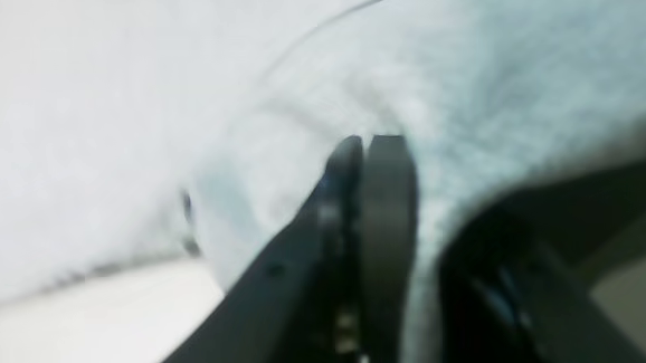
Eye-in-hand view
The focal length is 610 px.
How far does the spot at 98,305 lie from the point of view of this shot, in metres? roughly 0.278 metres
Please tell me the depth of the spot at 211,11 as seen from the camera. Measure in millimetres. roughly 259 millimetres
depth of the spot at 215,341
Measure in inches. roughly 2.9 inches
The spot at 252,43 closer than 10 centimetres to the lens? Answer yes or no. no
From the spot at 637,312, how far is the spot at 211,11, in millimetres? roughly 200 millimetres
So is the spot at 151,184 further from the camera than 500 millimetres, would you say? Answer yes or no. no
